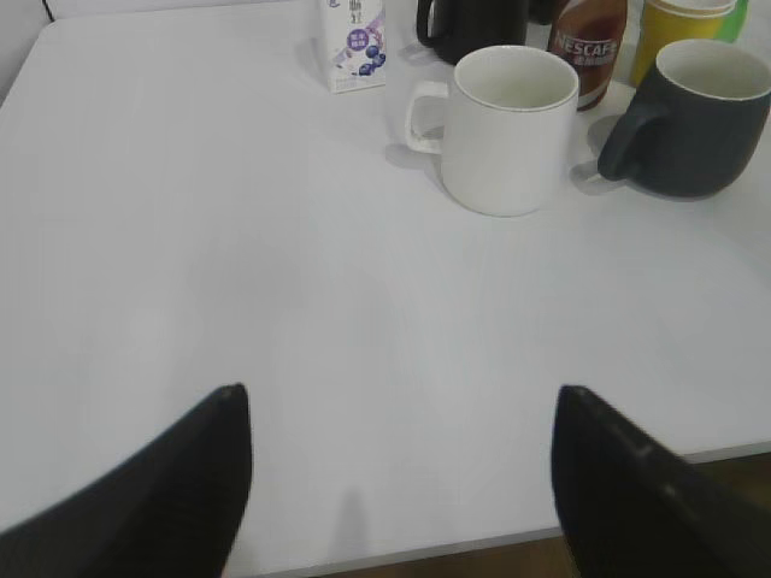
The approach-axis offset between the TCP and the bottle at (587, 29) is 40 cm.
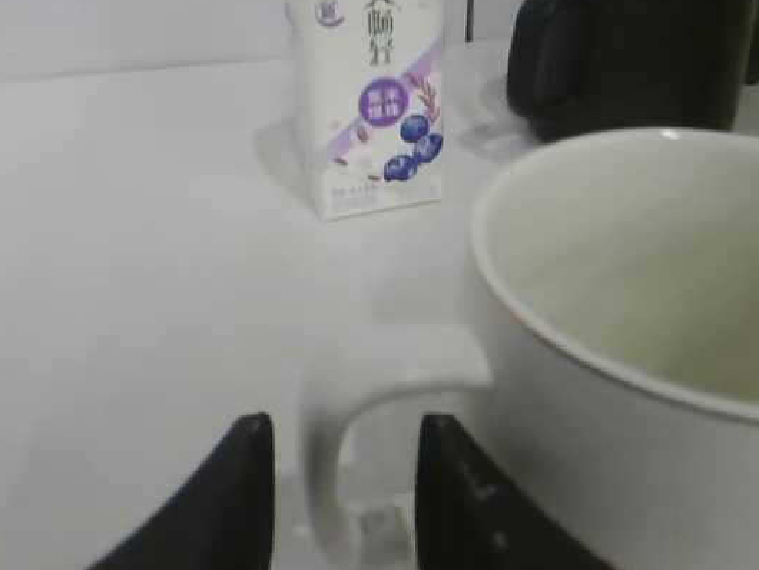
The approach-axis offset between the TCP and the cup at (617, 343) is 5 cm.
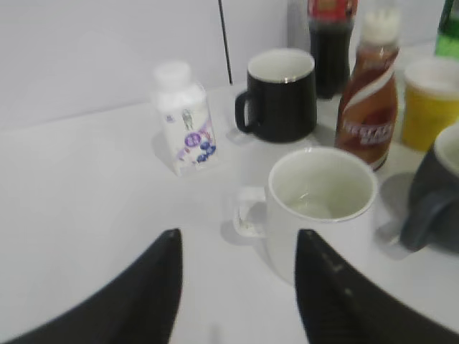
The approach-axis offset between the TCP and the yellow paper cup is 31 cm.
